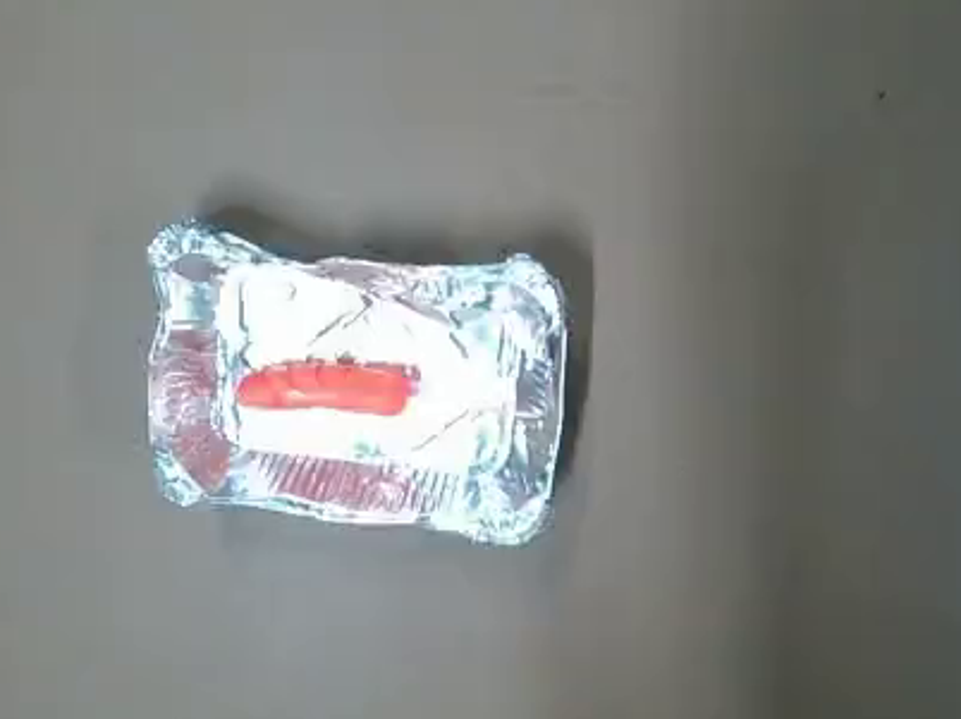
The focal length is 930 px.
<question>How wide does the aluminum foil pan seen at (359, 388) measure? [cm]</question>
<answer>14.4 centimetres</answer>
